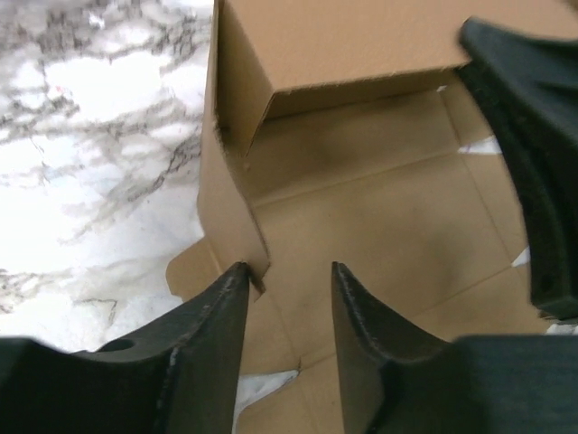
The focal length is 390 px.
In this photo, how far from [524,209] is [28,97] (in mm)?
240

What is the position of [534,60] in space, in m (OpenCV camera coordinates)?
(0.101, -0.064, 0.155)

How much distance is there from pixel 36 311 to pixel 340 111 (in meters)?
0.197

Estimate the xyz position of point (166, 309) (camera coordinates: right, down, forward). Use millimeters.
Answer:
(-59, 45, 191)

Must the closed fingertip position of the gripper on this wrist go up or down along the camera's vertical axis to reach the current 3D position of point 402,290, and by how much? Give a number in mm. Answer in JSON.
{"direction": "down", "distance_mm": 24}

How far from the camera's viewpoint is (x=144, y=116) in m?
0.218

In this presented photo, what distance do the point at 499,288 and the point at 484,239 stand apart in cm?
3.5

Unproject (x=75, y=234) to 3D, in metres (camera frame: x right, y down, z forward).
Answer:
(-0.101, 0.008, 0.189)

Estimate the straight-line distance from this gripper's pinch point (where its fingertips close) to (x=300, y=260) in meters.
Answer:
0.070

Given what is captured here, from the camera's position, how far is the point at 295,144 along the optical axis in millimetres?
238

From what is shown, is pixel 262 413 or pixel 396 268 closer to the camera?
pixel 262 413

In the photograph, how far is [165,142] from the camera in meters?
0.217

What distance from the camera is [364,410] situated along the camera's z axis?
6.9cm

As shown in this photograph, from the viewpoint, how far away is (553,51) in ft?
0.516

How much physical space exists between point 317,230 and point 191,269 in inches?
2.90

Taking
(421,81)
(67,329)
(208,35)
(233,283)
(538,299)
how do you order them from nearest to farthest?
(233,283) < (538,299) < (67,329) < (208,35) < (421,81)

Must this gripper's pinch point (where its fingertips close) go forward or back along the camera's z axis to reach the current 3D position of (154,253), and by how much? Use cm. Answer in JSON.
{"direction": "forward", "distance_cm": 4.8}

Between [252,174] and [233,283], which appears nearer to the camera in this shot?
[233,283]

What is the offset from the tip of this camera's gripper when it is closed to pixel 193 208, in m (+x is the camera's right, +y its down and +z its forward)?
(-0.050, -0.025, 0.061)

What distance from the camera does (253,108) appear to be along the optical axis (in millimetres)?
148

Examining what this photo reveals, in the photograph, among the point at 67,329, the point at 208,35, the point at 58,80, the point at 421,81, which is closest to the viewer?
the point at 67,329

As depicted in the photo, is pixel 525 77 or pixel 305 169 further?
pixel 305 169

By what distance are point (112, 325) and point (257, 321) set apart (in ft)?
0.223

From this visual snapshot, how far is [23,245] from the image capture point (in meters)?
0.181

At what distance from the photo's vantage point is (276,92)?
0.431ft

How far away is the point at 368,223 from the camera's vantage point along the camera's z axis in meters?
0.239
